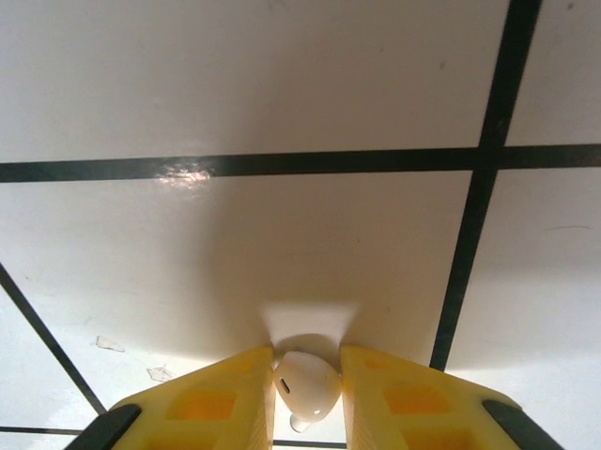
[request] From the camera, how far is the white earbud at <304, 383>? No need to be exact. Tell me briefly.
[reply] Roughly 9 cm from the viewpoint.
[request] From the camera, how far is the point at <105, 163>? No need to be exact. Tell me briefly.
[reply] Roughly 6 cm from the viewpoint.
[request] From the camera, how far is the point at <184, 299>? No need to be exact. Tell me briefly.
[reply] Roughly 8 cm from the viewpoint.
